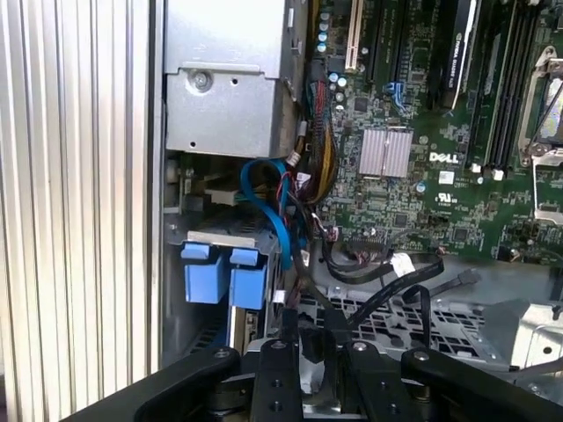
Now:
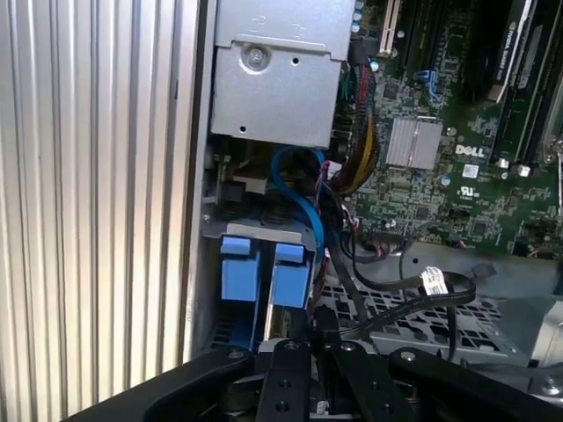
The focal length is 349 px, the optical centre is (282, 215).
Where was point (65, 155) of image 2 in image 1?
[70, 177]
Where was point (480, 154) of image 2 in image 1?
[455, 160]
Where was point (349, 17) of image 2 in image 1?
[278, 39]
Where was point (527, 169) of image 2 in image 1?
[500, 172]
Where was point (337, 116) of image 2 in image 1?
[310, 131]
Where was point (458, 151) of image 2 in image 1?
[432, 158]
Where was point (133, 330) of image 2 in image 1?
[134, 340]
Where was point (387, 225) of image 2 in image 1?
[366, 233]
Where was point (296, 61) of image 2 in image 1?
[235, 81]
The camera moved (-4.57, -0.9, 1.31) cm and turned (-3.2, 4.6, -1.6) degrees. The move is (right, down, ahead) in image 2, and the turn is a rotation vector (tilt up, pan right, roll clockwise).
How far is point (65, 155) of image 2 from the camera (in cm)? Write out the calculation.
Match in image 1: (70, 177)
Lens distortion: small
Corrected for the turn = (70, 177) rotated by (3.2, -4.6, 1.6) degrees = (29, 148)
Shift in x = 29 - 65 = -36 px
Pixels from centre = 29 - 282 = -253 px
Depth = (focal length * move right - pixels from centre * move ahead) / shift = (349 * (-4.57) - (-253) * 1.31) / (-36) = (-1594.93 - (-331.43)) / (-36) = -1263.5 / (-36) = 35.1 cm
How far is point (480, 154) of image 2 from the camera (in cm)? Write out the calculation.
Match in image 1: (455, 160)
Lens distortion: small
Corrected for the turn = (455, 160) rotated by (3.2, -4.6, 1.6) degrees = (425, 147)
Shift in x = 425 - 480 = -55 px
Pixels from centre = 425 - 282 = 143 px
Depth = (focal length * move right - pixels from centre * move ahead) / shift = (349 * (-4.57) - 143 * 1.31) / (-55) = (-1594.93 - 187.33) / (-55) = -1782.26 / (-55) = 32.4 cm
